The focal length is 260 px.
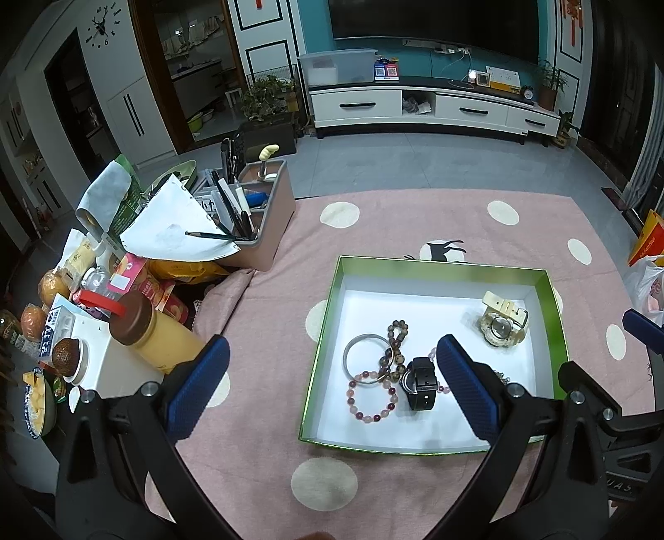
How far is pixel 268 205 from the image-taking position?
36.6cm

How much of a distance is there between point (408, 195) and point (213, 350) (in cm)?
45.1

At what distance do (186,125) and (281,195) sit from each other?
2510mm

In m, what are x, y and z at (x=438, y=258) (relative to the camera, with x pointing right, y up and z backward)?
(0.163, 0.007, -0.369)

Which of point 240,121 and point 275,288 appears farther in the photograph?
point 240,121

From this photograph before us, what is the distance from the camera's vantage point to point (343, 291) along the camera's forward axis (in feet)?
1.08

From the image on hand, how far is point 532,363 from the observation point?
0.24 meters

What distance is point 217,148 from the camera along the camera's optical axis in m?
1.92

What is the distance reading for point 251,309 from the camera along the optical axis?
350 millimetres

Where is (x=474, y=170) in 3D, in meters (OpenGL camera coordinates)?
(0.860, 0.560, -1.289)

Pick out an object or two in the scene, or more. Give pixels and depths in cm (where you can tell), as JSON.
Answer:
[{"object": "yellow bottle", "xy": [153, 328], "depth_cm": 21.6}, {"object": "brown bead string", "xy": [394, 337]}, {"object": "black watch", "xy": [421, 384], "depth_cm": 20.3}, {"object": "pink pen organizer", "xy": [268, 210], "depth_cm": 36.7}, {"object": "silver bangle", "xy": [367, 359]}, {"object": "green-rimmed white tray", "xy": [332, 299], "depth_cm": 27.3}]

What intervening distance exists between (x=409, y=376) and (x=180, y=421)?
229 millimetres

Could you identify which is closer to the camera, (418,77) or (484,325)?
(484,325)

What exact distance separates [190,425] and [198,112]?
3.40 metres

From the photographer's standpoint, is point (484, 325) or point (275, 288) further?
point (275, 288)

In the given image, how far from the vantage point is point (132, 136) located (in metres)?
1.78

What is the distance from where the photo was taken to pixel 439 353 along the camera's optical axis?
106 millimetres

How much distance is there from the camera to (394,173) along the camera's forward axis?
131.4 centimetres
